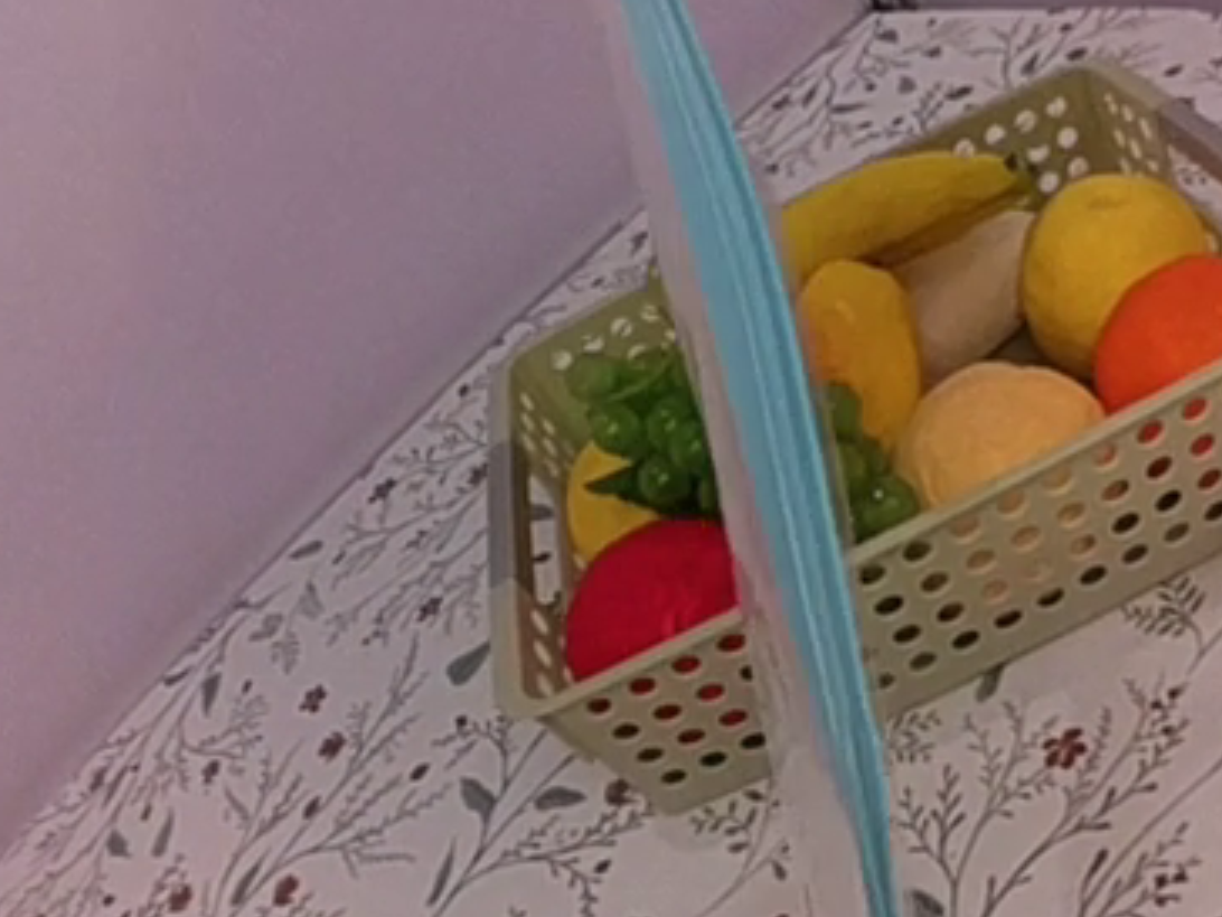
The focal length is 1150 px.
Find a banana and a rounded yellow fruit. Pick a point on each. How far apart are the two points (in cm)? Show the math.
Banana: pixel (891, 206), depth ≈ 39.5 cm
Rounded yellow fruit: pixel (1112, 256), depth ≈ 37.7 cm
Difference across the image ≈ 7.8 cm
Depth difference = 39.5 − 37.7 = 1.8 cm
Distance = √(difference across the image² + depth difference²) = √(7.8² + 1.8²) = 8.0 cm
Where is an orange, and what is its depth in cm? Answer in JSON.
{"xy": [1190, 320], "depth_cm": 32.6}
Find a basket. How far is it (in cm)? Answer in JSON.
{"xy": [1126, 508], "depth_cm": 32.6}
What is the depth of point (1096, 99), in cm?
44.6
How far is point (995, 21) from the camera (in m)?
0.698
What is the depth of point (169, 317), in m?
0.588
